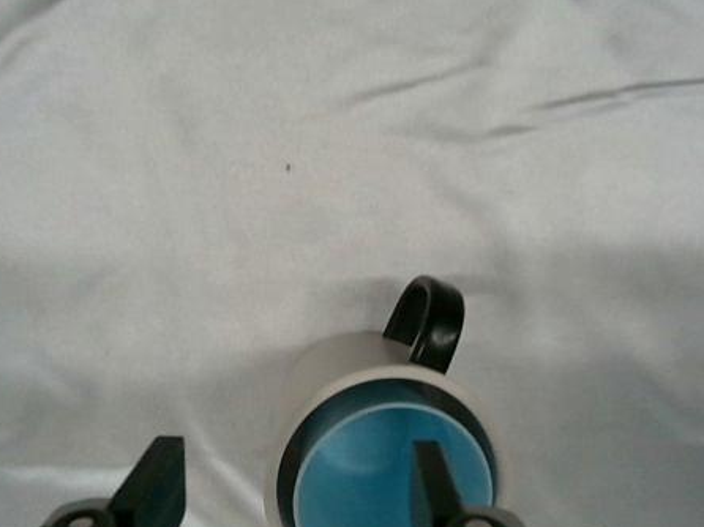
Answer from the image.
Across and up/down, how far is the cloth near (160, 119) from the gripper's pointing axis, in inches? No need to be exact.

left 3 / up 5

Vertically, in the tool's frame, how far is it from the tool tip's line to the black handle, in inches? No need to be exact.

up 1

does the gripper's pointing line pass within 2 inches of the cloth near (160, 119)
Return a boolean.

false

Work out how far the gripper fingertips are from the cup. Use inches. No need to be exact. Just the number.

2

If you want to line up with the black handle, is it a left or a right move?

right

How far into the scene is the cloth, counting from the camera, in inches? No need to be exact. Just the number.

12

